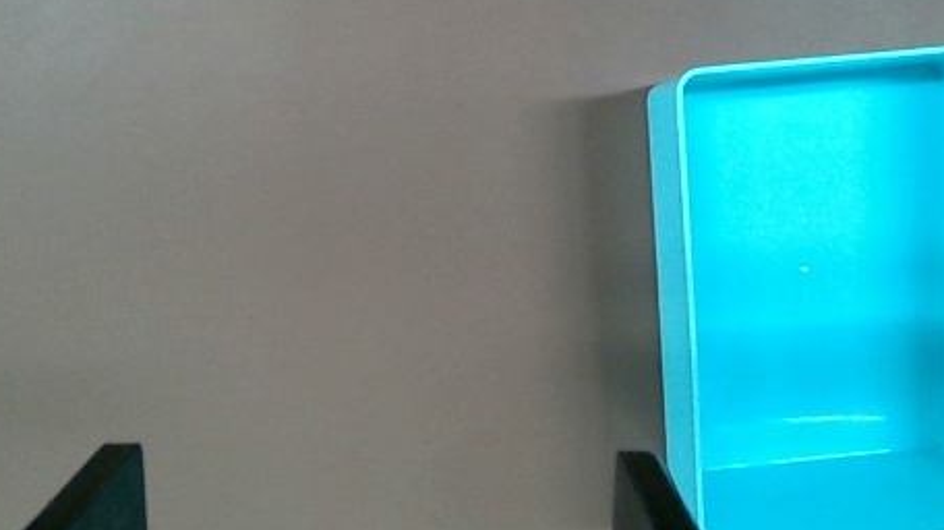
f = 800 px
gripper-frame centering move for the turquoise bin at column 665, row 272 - 17 centimeters to the right, 6 centimeters down
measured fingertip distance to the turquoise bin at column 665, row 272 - 44 centimeters
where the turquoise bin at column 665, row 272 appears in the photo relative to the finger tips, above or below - above
